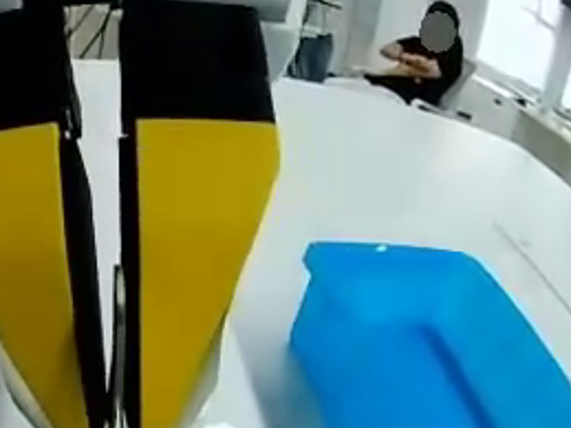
depth of the point at column 195, row 197
Options: 1.4 inches | 0.8 inches | 2.5 inches | 0.5 inches
2.5 inches
How far does the point at column 285, row 20 lie from the point of view of this shot?
Options: 11.9 inches | 7.6 inches | 4.8 inches | 3.1 inches
3.1 inches
What distance separates the point at column 466, row 283 from the camera?
Options: 22.3 inches | 48.8 inches | 10.2 inches | 106.6 inches
10.2 inches
Of the point at column 58, row 177 and the point at column 408, row 252, which has the smaller depth?
Options: the point at column 408, row 252 | the point at column 58, row 177
the point at column 58, row 177
Report the depth value at the point at column 468, row 409.
Options: 18.2 inches | 8.9 inches
8.9 inches
Find the depth of the point at column 98, row 188.
Options: 12.4 inches | 3.5 inches | 5.3 inches | 8.1 inches
12.4 inches
